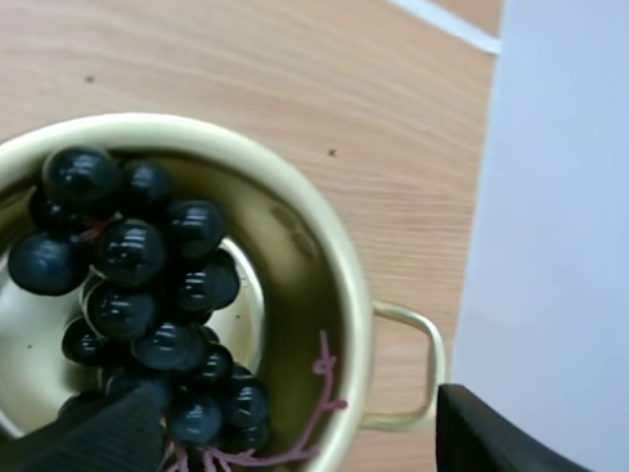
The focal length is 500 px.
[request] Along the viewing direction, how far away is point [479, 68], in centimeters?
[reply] Point [479, 68] sits about 34.0 cm away.
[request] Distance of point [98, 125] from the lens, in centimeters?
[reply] Roughly 15.9 cm from the viewpoint.
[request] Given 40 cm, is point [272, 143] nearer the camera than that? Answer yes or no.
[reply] Yes
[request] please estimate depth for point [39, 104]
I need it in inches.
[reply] About 8.5 in from the camera.
